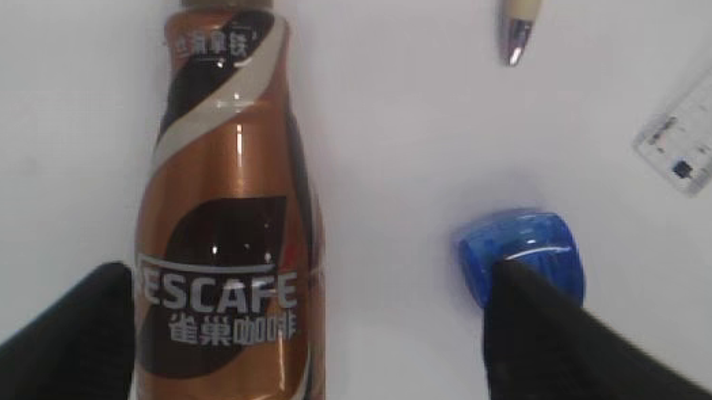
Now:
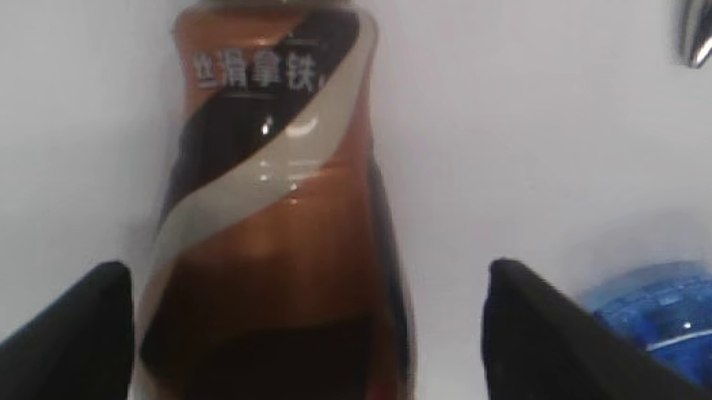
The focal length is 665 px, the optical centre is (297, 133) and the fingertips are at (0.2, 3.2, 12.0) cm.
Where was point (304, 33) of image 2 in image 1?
[240, 21]
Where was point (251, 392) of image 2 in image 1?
[209, 237]
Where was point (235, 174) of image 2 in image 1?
[199, 108]
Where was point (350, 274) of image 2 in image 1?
[272, 169]
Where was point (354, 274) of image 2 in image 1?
[274, 170]
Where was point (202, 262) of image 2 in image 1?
[180, 162]
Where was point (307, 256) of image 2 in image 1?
[244, 156]
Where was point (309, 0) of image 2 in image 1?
[244, 5]
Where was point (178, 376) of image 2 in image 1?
[163, 234]
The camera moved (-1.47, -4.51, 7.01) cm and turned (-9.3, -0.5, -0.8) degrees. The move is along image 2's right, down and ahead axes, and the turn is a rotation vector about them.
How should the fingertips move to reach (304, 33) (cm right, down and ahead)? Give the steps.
Same point in image 1: (240, 21)
Lens distortion: small
Without the rotation = (240, 21) rotated by (9.3, 0.5, 0.8) degrees = (246, -95)
Parallax in y = -95 − 33 = -128 px
Pixels from centre = -95 − 133 = -228 px
Depth = (focal length × move down − pixels from centre × move ahead) / parallax = (665 × (-4.51) − (-228) × 7.01) / (-128) = (-2999.15 − (-1598.28)) / (-128) = -1400.87 / (-128) = 10.9 cm
Right of the camera = (x − centre x) × depth / focal length = (304 − 297) × 10.9 / 665 = 0.1 cm
Down from the camera = (y − centre y) × depth / focal length = (33 − 133) × 10.9 / 665 = -1.6 cm
Offset = (right, down, depth) − fingertips = (0.1, -1.6, 10.9) − (0.2, 3.2, 12.0) = (-0.1, -4.8, -1.1) cm
Between the fingers? no
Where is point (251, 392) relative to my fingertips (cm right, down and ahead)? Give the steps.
Same point in image 1: (209, 237)
Lens distortion: small
Without the rotation = (209, 237) rotated by (9.3, 0.5, 0.8) degrees = (215, 127)
Parallax in y = 127 − 392 = -265 px
Pixels from centre = 127 − 133 = -6 px
Depth = (focal length × move down − pixels from centre × move ahead) / parallax = (665 × (-4.51) − (-6) × 7.01) / (-265) = (-2999.15 − (-42.06)) / (-265) = -2957.09 / (-265) = 11.2 cm
Right of the camera = (x − centre x) × depth / focal length = (251 − 297) × 11.2 / 665 = -0.8 cm
Down from the camera = (y − centre y) × depth / focal length = (392 − 133) × 11.2 / 665 = 4.4 cm
Offset = (right, down, depth) − fingertips = (-0.8, 4.4, 11.2) − (0.2, 3.2, 12.0) = (-1.0, 1.2, -0.8) cm
Between the fingers? yes
